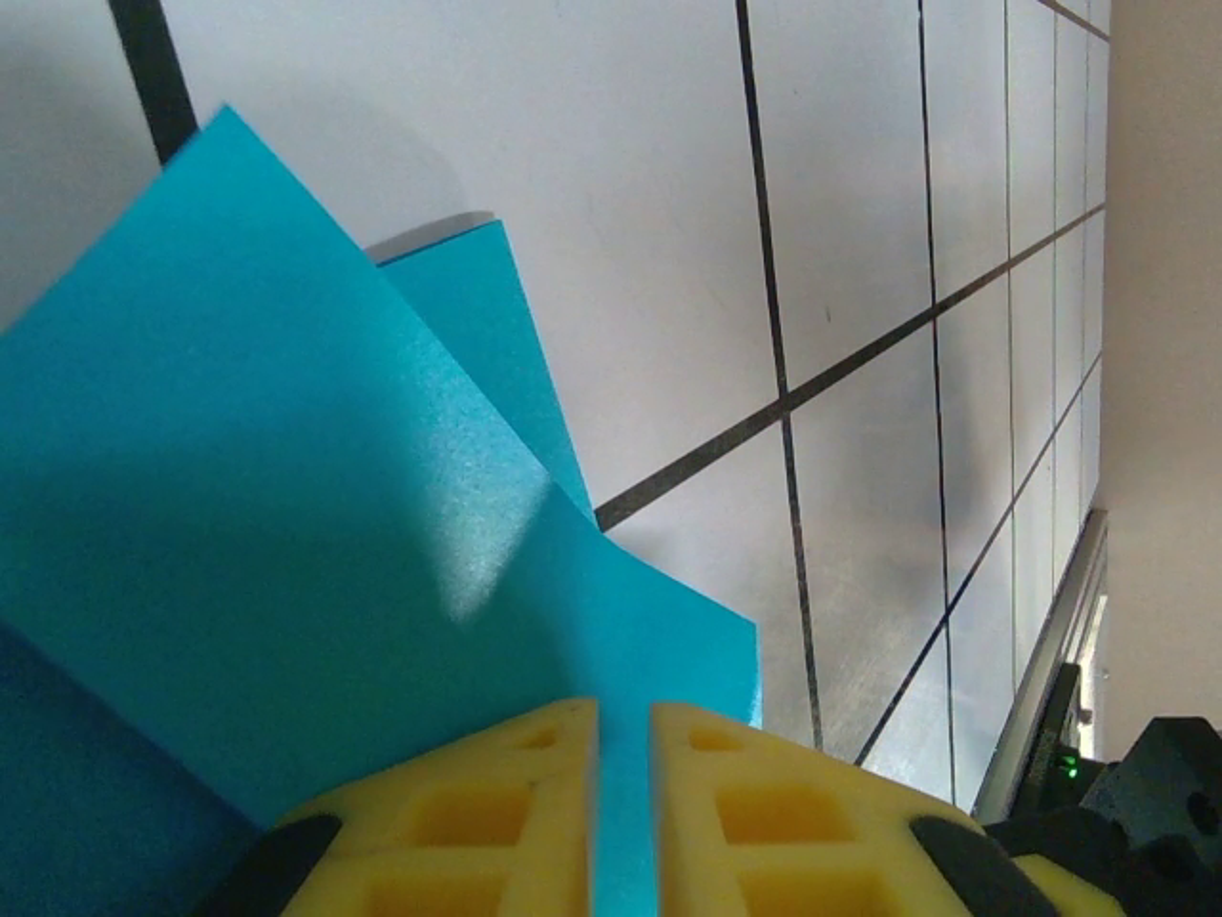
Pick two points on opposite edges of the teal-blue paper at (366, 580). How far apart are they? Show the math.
Real span: about 4.3 cm
Edge pixels: (185, 765), (513, 433)
Apparent span = sqrt((513 - 185)^2 + (765 - 433)^2) = 467 px
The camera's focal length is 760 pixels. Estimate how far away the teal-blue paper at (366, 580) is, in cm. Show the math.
Depth = focal length * real span / apparent span = 760 * 4.3 / 467 = 7.0 cm
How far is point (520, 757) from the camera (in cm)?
7.5
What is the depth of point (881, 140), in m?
0.182
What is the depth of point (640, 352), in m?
0.111
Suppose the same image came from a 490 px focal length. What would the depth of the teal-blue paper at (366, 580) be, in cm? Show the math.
Depth = focal length * real span / apparent span = 490 * 4.3 / 467 = 4.5 cm
